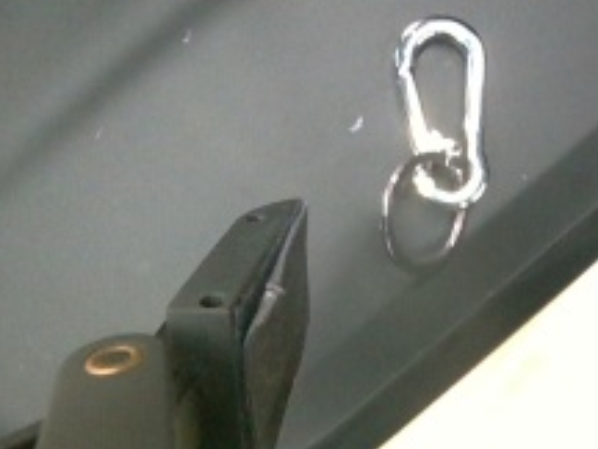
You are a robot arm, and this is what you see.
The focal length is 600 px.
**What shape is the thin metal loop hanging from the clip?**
The thin metal loop is a round ring.

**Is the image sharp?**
No, the image is somewhat soft and grainy.

**Depth of the small silver carabiner seen at (438, 109) from the viewer?**
The small silver carabiner seen at (438, 109) sits about 15.2 cm away.

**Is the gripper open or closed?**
Can't tell, only one finger is clearly visible

**Which is further into the scene, the spot seen at (70, 134) or the surface at (225, 394)?**
The spot seen at (70, 134) is farther.

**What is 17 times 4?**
17 times 4 is 68.

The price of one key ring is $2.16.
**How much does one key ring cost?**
One key ring costs $2.16.

**Depth to the surface at (142, 1), please.**
15.9 cm.

